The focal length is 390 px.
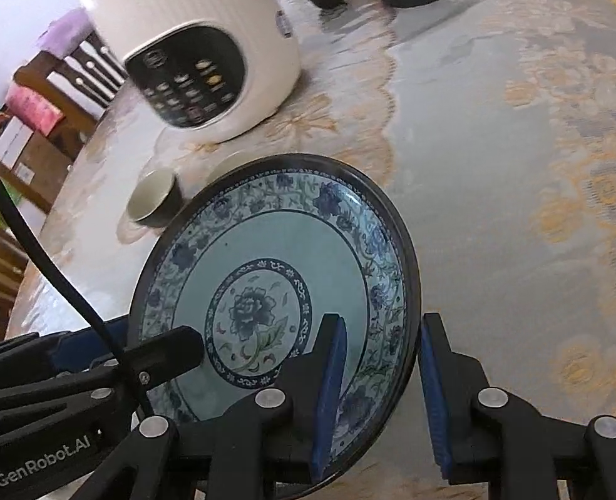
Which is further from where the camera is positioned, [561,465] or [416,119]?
[416,119]

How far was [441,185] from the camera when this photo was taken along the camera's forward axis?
9.32 inches

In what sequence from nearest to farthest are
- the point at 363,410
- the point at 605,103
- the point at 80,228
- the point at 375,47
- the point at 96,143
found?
the point at 363,410, the point at 605,103, the point at 375,47, the point at 80,228, the point at 96,143

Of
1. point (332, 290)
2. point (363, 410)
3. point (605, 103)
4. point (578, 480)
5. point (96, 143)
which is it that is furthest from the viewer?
point (96, 143)

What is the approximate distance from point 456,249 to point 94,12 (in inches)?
13.61

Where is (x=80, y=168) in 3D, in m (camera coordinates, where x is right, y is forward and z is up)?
(-0.378, 0.540, 0.123)

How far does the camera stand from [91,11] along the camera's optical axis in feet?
0.823

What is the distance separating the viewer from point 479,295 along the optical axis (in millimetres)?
191

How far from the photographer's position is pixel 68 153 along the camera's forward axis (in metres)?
1.609

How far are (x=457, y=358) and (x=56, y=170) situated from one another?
199.9 centimetres

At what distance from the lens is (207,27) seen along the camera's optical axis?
10.17 inches

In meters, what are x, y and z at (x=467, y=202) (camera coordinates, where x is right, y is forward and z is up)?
(0.098, 0.222, 0.029)

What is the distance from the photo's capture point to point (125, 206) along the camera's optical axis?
39.9cm

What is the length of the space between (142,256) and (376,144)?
0.232m

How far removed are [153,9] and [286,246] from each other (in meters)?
0.225

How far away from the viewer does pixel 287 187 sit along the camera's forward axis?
0.575 ft

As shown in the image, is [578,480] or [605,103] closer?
[578,480]

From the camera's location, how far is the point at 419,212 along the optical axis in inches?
9.20

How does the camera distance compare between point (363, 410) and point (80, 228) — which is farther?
point (80, 228)

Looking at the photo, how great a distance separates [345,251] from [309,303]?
0.025 meters

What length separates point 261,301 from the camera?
0.541ft

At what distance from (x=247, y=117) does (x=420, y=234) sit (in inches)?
7.83

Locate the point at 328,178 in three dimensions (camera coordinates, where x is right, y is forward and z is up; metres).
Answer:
(0.008, 0.163, 0.030)
